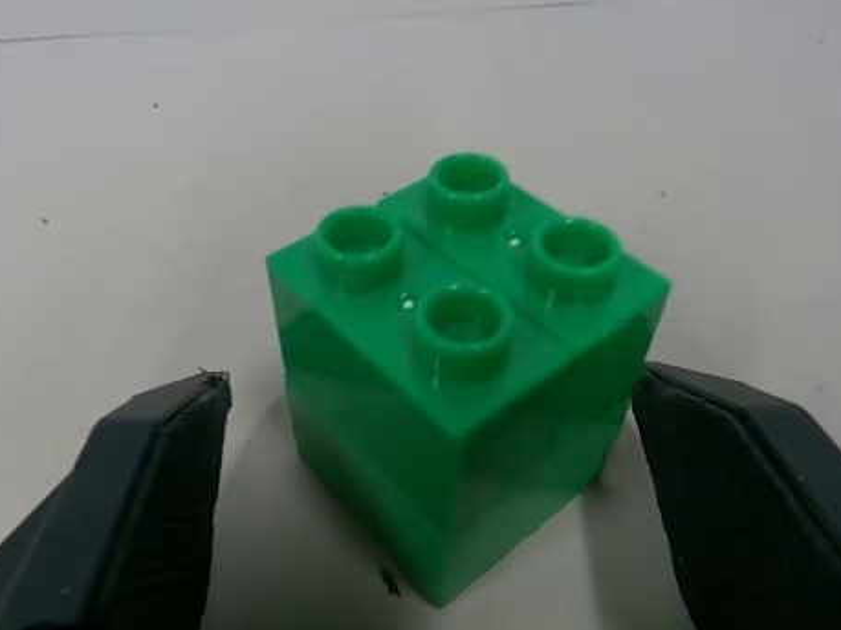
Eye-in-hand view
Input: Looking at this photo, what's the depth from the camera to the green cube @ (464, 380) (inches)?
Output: The green cube @ (464, 380) sits about 2.8 inches away.
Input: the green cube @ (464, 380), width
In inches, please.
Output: Close to 1.9 inches.
